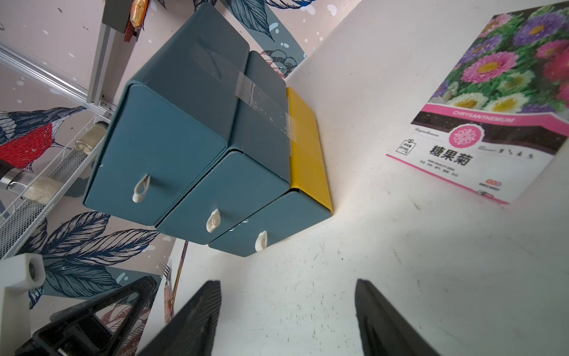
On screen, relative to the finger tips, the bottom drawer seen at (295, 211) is higher.
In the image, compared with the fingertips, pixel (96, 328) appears lower.
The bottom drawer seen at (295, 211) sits 14.5 cm from the gripper's fingertips.
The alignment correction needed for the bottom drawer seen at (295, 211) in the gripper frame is 1.1 cm to the right and 5.4 cm down.
